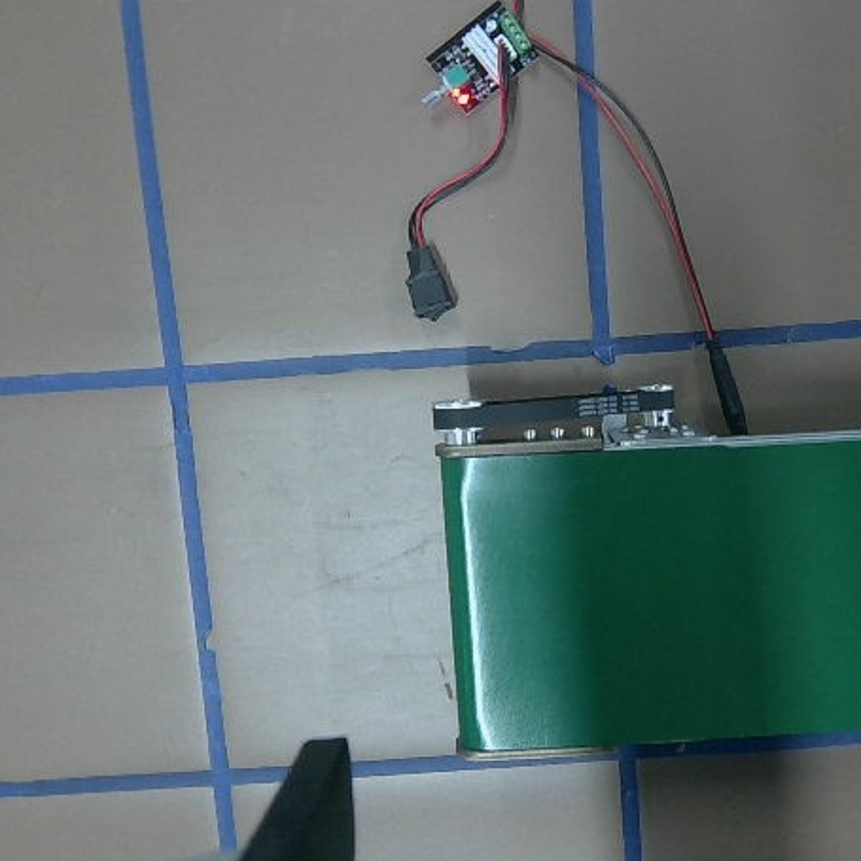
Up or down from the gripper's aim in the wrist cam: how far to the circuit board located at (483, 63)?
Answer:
22.0 centimetres up
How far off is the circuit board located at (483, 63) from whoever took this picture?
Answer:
46.5 centimetres
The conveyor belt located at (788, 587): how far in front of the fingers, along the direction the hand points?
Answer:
26.8 centimetres
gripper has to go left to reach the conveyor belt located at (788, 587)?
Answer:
No
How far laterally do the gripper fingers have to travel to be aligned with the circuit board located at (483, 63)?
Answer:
4.7 centimetres to the left
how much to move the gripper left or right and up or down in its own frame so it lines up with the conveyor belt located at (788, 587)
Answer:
10.5 centimetres to the right, 4.6 centimetres down
